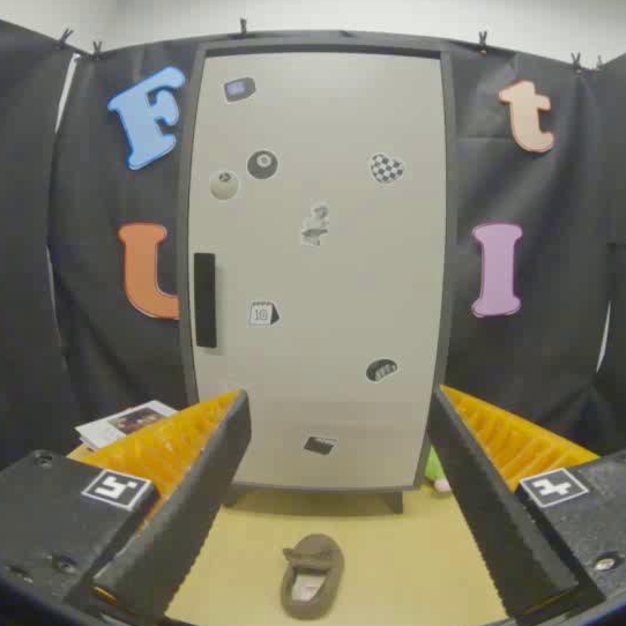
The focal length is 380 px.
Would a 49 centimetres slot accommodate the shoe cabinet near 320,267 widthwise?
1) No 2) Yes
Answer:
2) Yes
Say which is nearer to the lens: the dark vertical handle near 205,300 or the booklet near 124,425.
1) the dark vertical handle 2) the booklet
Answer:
1) the dark vertical handle
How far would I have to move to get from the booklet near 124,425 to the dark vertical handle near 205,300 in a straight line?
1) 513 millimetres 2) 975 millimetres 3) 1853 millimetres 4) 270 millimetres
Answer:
1) 513 millimetres
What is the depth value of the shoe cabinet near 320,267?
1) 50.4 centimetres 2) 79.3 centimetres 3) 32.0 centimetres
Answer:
1) 50.4 centimetres
